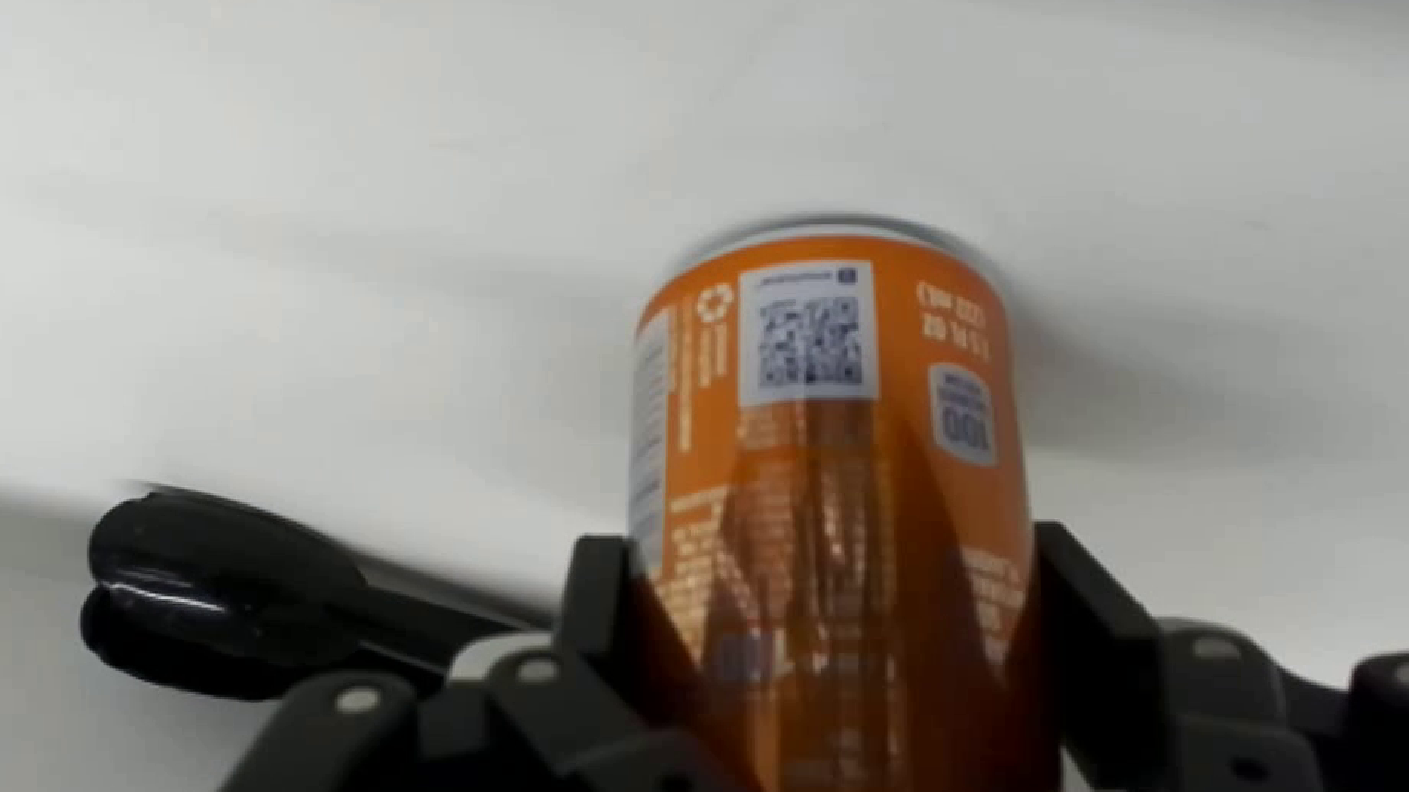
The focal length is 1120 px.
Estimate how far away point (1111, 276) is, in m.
0.161
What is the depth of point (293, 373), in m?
0.229
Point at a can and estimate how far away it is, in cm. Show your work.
Position in the image: (827, 486)
Endpoints: (632, 543), (1029, 514)
Size in the image = sqrt((1029 - 632)^2 + (543 - 514)^2) = 398 px
True size: about 5.2 cm
Distance from the camera = focal length * true size / size in the image = 1120 * 5.2 / 398 = 14.6 cm
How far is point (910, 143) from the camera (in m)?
0.145
